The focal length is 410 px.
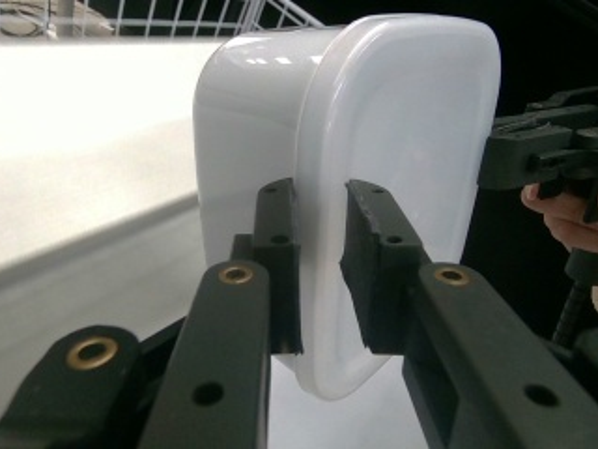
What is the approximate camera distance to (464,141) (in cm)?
18.7

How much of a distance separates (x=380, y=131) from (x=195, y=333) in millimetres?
104

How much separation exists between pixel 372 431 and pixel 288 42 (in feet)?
1.213

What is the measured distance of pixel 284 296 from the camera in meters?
0.083

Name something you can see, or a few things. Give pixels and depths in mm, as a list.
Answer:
- container [393, 120]: 147 mm

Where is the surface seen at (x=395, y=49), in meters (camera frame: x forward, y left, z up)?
(0.123, -0.029, 0.053)

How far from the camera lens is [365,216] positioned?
9.1 cm

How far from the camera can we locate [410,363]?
81mm

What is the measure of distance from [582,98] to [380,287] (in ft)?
0.718

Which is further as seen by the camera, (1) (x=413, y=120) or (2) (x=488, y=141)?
(2) (x=488, y=141)

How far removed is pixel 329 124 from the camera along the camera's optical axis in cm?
10.6

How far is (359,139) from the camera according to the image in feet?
0.414

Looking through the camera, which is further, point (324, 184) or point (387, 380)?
point (387, 380)

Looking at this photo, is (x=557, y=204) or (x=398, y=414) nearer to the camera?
(x=557, y=204)

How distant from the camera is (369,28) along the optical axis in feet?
0.377

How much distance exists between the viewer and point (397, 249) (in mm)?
78

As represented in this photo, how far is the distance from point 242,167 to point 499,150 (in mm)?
126

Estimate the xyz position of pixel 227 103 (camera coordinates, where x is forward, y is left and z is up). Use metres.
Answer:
(0.140, 0.025, 0.042)
